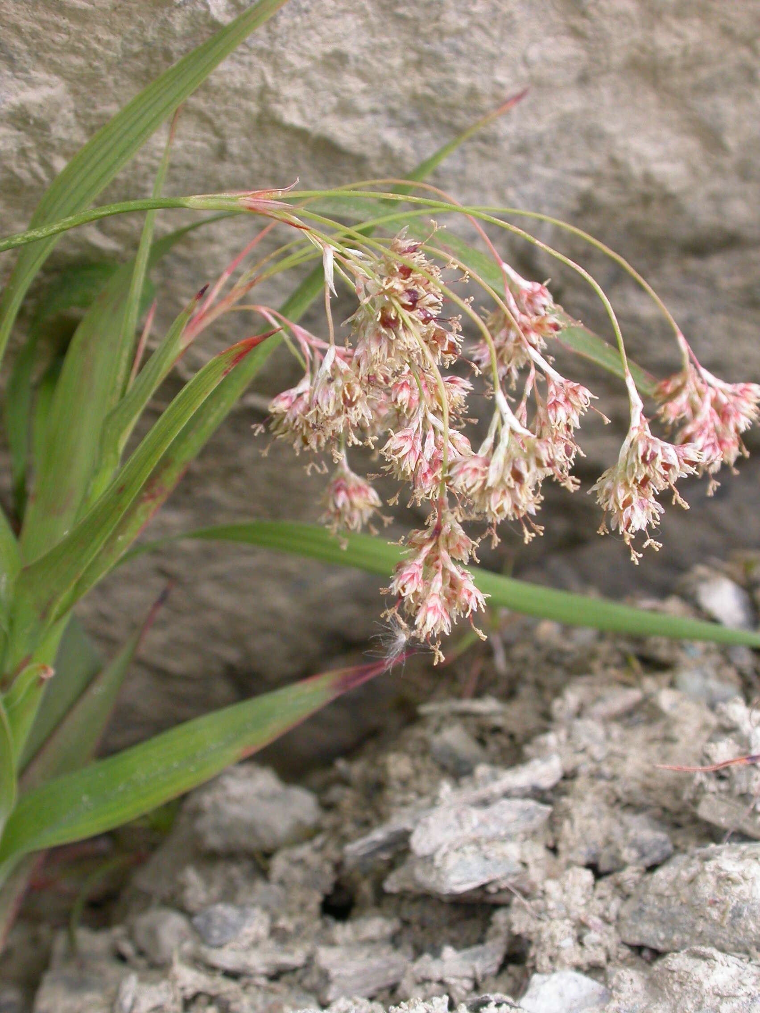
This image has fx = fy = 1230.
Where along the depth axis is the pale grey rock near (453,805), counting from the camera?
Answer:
~0.198 meters
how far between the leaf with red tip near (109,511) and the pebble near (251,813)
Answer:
~0.081 meters
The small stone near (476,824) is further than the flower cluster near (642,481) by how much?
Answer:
~0.035 meters
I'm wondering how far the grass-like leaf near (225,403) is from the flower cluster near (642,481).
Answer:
~0.064 meters
